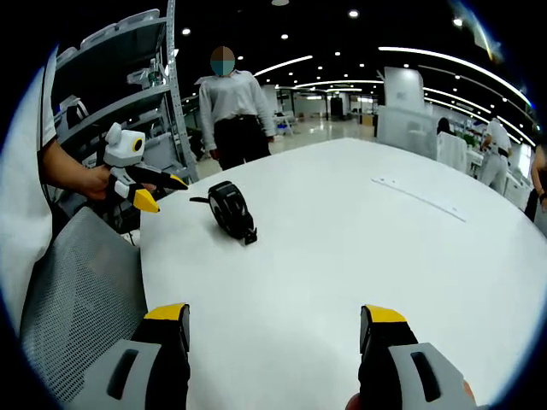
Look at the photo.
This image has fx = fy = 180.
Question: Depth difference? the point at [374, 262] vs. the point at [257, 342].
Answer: 2.5 inches

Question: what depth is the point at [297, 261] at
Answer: 9.9 inches

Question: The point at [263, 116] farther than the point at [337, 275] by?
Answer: 31.1 inches

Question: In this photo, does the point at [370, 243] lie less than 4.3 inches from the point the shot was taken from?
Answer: Nope

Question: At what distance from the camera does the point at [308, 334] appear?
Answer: 6.1 inches

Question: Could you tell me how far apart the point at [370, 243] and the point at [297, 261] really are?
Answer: 4.6 inches

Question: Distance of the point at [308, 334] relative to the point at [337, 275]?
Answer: 3.5 inches

